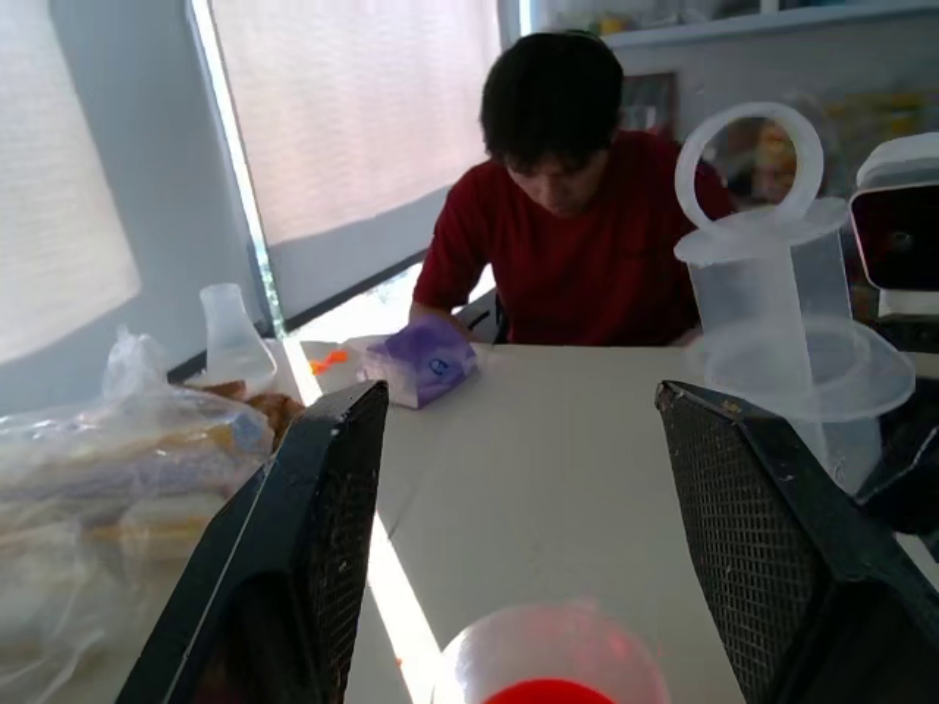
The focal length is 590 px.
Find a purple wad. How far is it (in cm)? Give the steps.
Position in the image: (426, 360)
Edge pixels: (398, 331), (436, 397)
Size in the image = √((436 - 398)² + (397 - 331)²) = 76 px
Physical size ≈ 9.1 cm
Depth = focal length · physical size / size in the image = 590 · 9.1 / 76 = 70.6 cm
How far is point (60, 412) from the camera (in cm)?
53.1
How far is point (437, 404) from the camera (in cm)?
67.2
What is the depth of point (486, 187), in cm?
103.0
